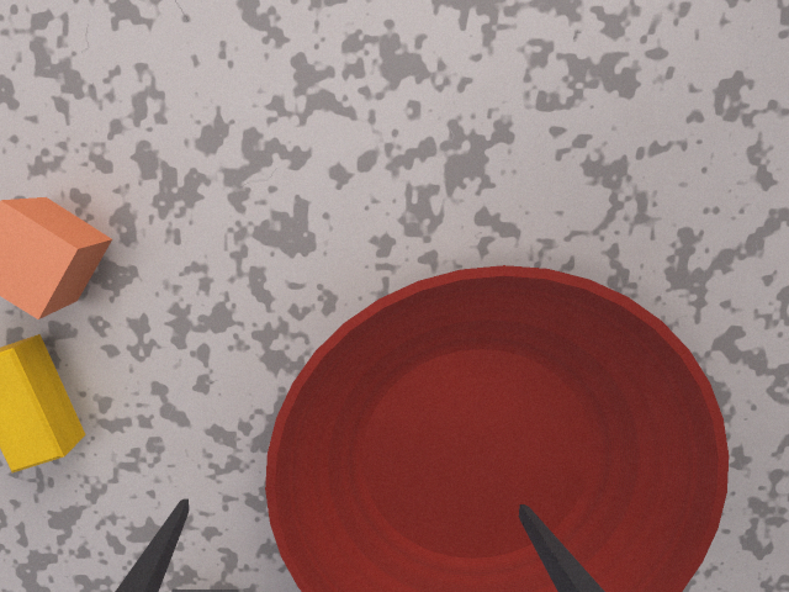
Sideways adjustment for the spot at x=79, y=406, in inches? 3.8 inches to the left.
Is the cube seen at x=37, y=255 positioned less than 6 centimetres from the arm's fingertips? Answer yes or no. no
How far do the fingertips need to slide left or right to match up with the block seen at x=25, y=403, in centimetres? Roughly 10.4 centimetres to the left for the block seen at x=25, y=403.
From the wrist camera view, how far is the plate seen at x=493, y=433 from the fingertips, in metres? I'd put it at 0.059 metres.
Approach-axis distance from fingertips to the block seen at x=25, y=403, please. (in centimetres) Around 2.2 centimetres forward.
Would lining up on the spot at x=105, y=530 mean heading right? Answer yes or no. no
